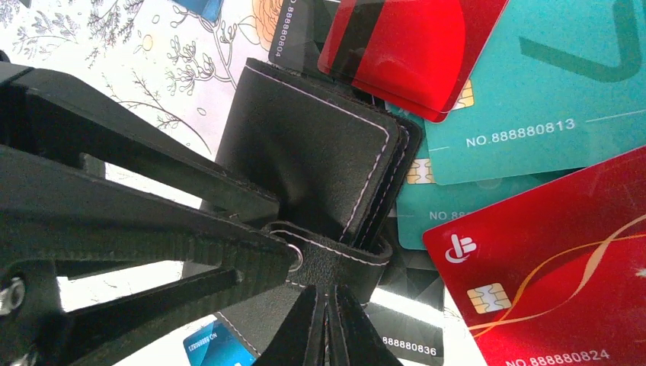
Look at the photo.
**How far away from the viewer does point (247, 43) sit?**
5.8 in.

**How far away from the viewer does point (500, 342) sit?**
4.1 in.

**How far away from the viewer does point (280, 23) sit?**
5.3 in.

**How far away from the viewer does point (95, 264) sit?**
4.5 in.

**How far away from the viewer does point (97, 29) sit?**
8.1 in.

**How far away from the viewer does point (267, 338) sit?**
4.9 in.

